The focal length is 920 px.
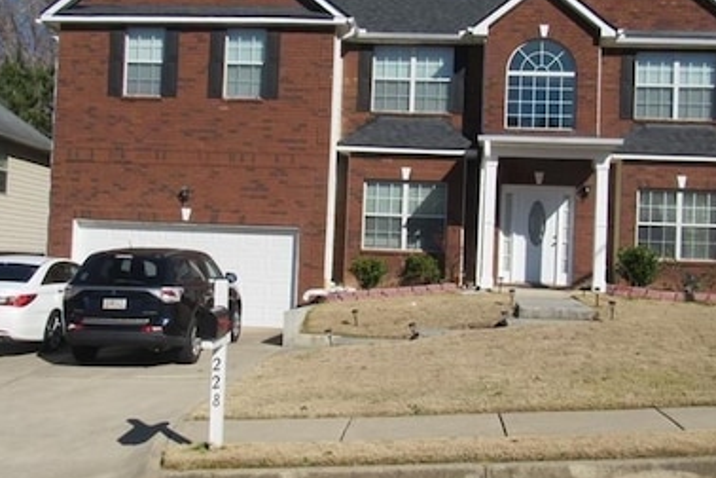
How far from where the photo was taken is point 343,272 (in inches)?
794

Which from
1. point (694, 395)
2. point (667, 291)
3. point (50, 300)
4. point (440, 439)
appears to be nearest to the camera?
point (440, 439)

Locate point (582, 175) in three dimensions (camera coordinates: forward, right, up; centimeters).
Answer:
(1988, 491, 139)

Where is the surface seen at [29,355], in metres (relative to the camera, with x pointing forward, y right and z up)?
(14.21, -5.02, -1.79)

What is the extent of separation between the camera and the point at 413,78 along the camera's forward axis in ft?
68.4

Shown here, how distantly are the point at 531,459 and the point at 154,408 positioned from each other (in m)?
4.64

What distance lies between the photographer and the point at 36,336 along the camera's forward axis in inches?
548

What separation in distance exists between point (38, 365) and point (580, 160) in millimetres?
11999

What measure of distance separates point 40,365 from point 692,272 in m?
13.4

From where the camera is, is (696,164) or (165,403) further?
(696,164)

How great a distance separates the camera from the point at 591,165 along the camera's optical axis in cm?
1986

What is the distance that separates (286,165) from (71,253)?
4.99m

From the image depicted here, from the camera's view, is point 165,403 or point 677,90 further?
point 677,90

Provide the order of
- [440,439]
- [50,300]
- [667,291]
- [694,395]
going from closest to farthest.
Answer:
1. [440,439]
2. [694,395]
3. [50,300]
4. [667,291]

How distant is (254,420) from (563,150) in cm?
1164

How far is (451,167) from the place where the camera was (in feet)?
65.3

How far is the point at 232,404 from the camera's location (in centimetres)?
975

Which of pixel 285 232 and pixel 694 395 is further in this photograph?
pixel 285 232

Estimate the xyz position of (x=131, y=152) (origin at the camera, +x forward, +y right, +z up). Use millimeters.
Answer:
(19834, -4827, 1838)

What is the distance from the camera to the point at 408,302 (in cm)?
1649

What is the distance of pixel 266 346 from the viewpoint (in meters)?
15.3

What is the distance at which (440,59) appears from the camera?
20.8 m

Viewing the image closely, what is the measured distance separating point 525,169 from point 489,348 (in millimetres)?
8946
